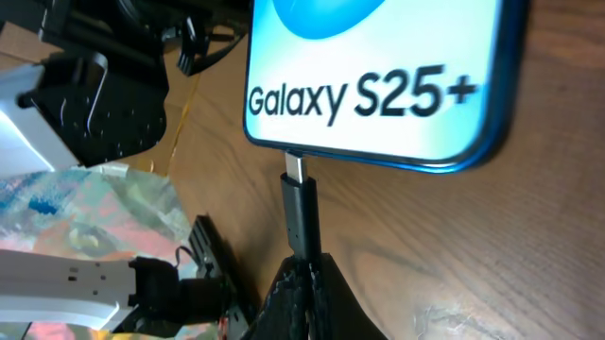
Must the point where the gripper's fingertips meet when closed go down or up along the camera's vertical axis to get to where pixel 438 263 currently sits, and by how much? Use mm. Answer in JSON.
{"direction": "down", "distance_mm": 42}

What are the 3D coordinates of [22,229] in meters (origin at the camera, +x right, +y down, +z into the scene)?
(-0.740, 0.164, 0.811)

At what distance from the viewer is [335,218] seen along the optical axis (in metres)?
0.347

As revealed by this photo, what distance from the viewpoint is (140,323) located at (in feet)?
1.177

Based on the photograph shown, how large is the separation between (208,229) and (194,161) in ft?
0.750

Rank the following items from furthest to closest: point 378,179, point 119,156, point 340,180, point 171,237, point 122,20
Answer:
point 171,237
point 340,180
point 378,179
point 119,156
point 122,20

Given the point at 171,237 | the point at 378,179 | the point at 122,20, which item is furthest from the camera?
the point at 171,237

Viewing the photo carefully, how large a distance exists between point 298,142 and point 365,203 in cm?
25.5

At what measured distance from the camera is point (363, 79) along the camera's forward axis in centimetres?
6.1

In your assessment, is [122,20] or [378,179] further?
[378,179]

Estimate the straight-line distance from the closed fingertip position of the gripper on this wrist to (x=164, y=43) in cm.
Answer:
15.0

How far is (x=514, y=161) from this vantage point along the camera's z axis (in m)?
0.220

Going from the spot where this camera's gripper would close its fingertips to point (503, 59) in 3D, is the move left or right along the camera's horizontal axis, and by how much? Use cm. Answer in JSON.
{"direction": "right", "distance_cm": 2.9}

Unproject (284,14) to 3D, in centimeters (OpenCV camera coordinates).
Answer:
(-0.4, -4.1, 8.2)

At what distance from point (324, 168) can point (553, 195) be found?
224mm

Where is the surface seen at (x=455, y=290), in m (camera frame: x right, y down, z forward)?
(0.120, 0.094, 0.234)

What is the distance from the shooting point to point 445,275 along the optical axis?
0.242 metres

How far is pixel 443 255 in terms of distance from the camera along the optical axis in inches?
9.68

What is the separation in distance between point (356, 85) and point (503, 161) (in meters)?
0.214

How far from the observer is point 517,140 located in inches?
8.69

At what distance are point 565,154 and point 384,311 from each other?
0.614ft

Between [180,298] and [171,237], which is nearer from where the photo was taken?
[180,298]

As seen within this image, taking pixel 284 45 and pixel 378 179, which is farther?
pixel 378 179

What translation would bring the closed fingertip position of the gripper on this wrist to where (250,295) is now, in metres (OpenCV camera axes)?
(-0.073, 0.152, 0.356)

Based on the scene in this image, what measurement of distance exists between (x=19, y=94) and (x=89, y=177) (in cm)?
79.7

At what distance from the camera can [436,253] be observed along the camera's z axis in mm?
251

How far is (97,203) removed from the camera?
34.53 inches
